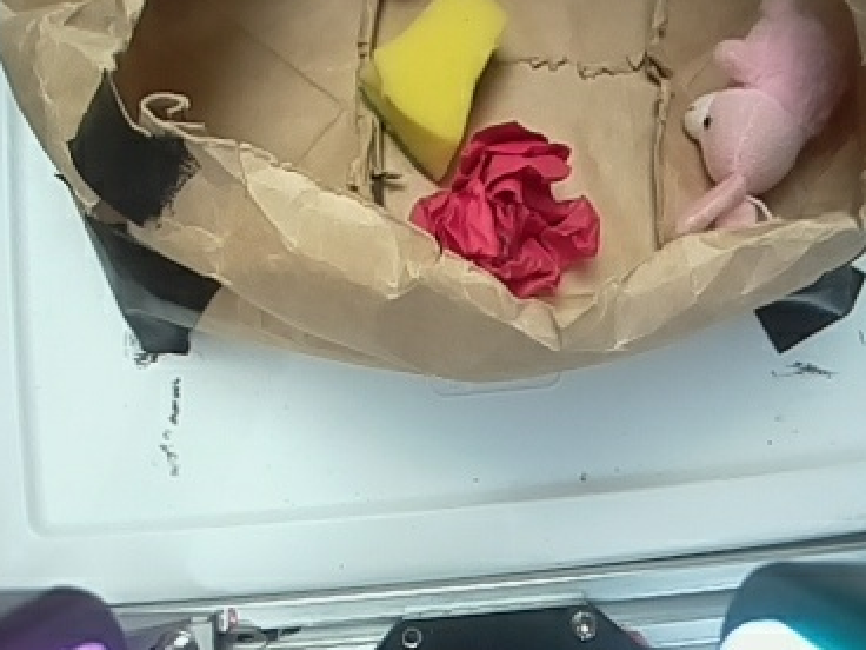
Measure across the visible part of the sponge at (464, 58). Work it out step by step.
Physical size ≈ 5.6 cm
Edges: (392, 131), (505, 18)
Size in the image = sqrt((505 - 392)^2 + (131 - 18)^2) = 160 px
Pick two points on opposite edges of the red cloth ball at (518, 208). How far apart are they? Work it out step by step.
Physical size ≈ 5.8 cm
Edges: (460, 160), (585, 263)
Size in the image = sqrt((585 - 460)^2 + (263 - 160)^2) = 162 px
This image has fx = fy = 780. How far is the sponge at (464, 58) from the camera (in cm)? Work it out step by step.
Distance from the camera = focal length * physical size / size in the image = 780 * 5.6 / 160 = 27.3 cm
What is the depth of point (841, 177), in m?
0.268
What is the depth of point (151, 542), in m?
0.289
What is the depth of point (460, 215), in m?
0.254
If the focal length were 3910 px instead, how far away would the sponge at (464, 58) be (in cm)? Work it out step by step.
Distance from the camera = focal length * physical size / size in the image = 3910 * 5.6 / 160 = 136.8 cm
